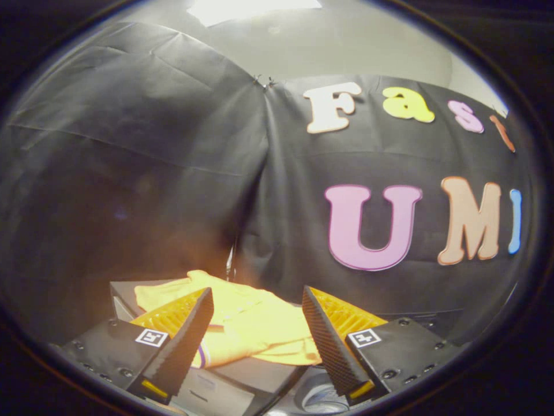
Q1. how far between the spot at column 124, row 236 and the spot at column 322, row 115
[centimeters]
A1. Somewhere around 82.3 cm.

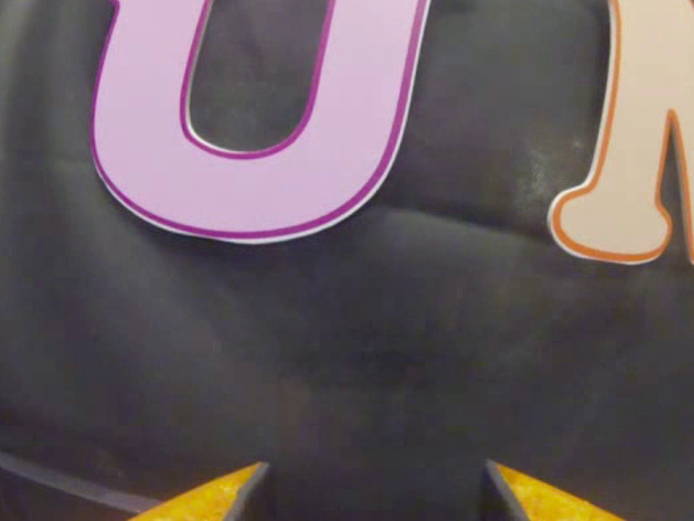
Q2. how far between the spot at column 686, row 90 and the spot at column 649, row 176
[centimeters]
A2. Somewhere around 8.8 cm.

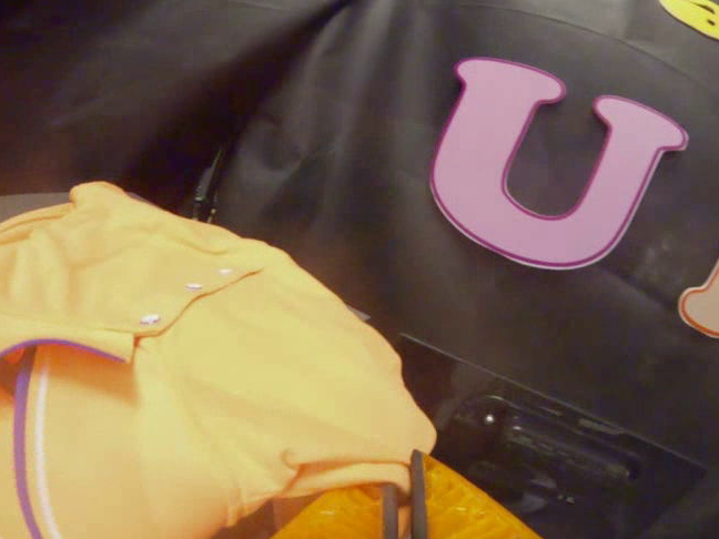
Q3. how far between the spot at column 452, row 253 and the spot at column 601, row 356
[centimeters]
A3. Somewhere around 25.5 cm.

